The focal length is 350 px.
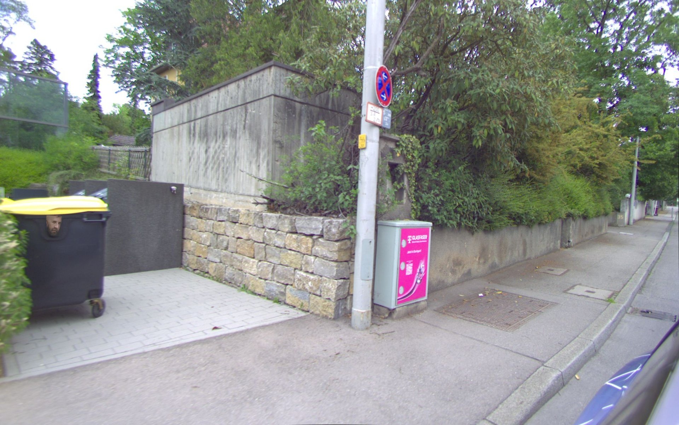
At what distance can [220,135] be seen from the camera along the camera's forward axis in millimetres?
6895

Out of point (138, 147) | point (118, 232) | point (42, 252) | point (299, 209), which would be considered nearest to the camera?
point (42, 252)

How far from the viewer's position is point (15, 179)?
14.7 meters

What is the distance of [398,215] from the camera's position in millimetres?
4377

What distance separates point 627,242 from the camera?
12108mm

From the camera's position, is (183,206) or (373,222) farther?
(183,206)

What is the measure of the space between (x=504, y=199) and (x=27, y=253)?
6786 mm

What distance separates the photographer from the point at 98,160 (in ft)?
45.3

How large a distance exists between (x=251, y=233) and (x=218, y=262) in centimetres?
117

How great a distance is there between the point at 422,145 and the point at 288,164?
6.54ft

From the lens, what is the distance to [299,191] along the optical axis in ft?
15.2

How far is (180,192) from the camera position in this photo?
23.0ft

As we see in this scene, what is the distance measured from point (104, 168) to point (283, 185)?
1119 cm

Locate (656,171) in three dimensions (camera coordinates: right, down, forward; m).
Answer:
(26.54, -2.95, 29.01)

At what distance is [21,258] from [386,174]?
3.87 metres

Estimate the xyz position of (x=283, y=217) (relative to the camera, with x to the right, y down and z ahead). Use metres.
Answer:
(-0.70, 0.12, 4.82)

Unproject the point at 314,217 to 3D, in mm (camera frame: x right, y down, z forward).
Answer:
(-255, 104, 4357)

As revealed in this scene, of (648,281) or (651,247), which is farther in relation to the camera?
(651,247)

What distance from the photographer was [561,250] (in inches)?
377

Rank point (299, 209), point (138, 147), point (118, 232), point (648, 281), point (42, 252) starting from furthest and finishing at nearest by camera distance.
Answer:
point (138, 147) → point (648, 281) → point (118, 232) → point (299, 209) → point (42, 252)

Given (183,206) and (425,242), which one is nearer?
(425,242)

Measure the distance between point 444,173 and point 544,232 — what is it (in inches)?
210

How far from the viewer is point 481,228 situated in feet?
20.7
